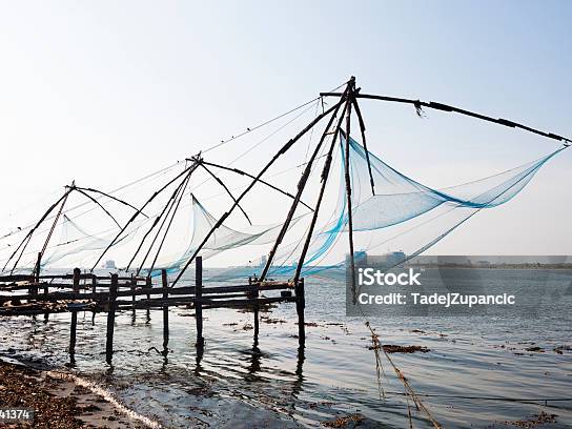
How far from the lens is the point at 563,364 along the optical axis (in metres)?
15.4

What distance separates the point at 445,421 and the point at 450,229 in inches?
168

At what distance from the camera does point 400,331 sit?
23.5 metres

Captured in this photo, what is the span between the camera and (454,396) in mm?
10742

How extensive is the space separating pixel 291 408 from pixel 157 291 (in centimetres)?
639

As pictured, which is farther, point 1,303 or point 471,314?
point 471,314

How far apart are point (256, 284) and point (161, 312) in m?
20.1

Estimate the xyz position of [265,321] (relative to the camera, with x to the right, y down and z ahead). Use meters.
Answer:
(-1.13, 5.87, 26.97)

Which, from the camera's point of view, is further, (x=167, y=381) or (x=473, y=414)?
(x=167, y=381)

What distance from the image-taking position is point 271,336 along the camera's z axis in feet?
66.2

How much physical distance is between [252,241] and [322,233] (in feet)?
15.3

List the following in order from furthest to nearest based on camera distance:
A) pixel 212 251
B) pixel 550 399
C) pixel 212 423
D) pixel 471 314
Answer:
pixel 471 314
pixel 212 251
pixel 550 399
pixel 212 423

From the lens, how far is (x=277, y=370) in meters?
13.2

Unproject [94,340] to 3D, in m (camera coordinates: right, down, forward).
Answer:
(-6.97, 4.56, 17.83)

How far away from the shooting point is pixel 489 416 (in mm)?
9265

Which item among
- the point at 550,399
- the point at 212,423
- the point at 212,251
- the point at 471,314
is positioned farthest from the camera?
the point at 471,314

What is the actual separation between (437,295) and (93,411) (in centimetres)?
4937

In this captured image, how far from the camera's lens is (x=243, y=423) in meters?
8.47

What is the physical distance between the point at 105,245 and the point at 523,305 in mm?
33742

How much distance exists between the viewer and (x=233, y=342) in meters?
18.5

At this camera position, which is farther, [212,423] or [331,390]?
[331,390]

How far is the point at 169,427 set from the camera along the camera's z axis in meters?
7.97

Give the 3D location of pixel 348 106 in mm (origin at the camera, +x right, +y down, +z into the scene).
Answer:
(1435, -2470, 11228)
